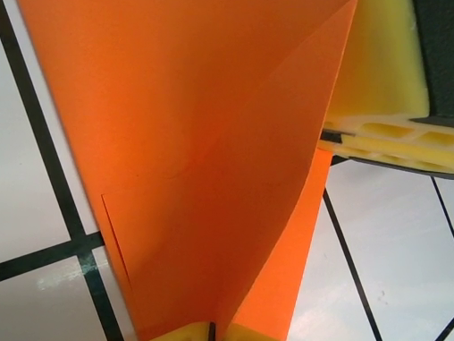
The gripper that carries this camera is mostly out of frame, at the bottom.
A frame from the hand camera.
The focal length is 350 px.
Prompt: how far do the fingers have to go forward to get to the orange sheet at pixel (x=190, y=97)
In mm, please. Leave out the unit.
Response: 55

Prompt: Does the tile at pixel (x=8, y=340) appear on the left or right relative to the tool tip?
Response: left

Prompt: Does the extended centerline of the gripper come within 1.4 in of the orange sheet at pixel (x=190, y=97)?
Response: No.

